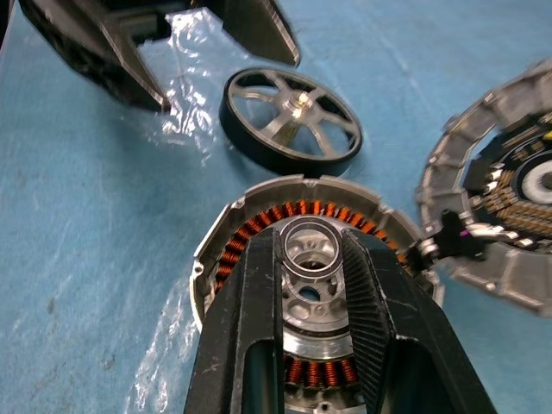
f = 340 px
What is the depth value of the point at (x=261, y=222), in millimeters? 152
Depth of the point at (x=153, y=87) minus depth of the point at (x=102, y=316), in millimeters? -36
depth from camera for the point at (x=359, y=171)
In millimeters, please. 207
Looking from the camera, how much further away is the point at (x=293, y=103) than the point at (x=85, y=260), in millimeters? 28
